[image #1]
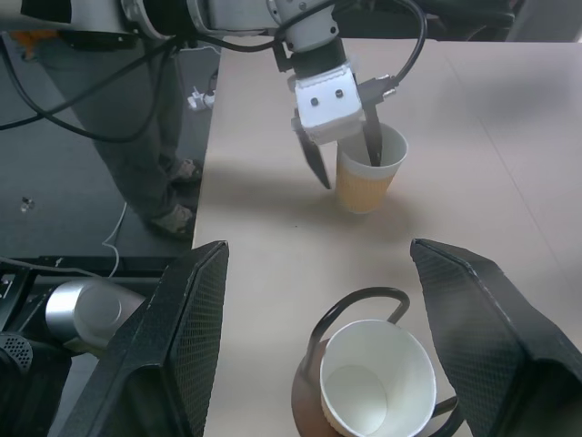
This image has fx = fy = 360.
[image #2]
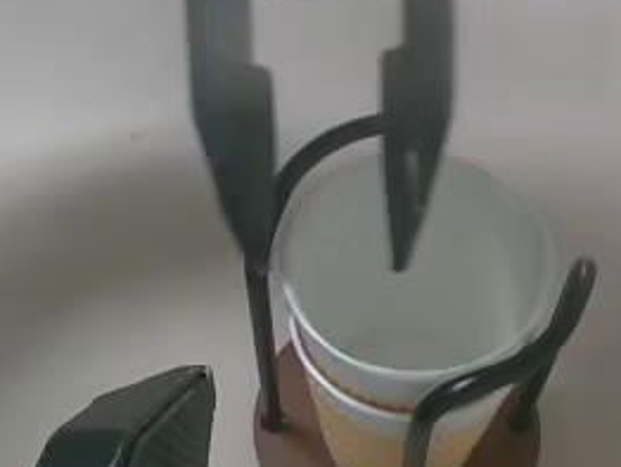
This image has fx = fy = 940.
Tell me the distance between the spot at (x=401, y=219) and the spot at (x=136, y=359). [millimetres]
Roughly 167 mm.
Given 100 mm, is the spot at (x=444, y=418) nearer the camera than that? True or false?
False.
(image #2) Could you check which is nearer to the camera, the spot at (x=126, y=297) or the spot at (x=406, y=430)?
The spot at (x=406, y=430).
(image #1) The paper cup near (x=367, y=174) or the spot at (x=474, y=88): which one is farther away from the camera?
The spot at (x=474, y=88).
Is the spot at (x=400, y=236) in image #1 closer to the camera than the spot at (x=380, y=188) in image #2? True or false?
False.
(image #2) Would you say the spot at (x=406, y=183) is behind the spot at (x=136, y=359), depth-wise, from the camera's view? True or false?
False.
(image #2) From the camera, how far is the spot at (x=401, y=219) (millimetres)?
Roughly 225 mm.
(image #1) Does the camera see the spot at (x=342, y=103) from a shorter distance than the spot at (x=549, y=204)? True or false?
True.
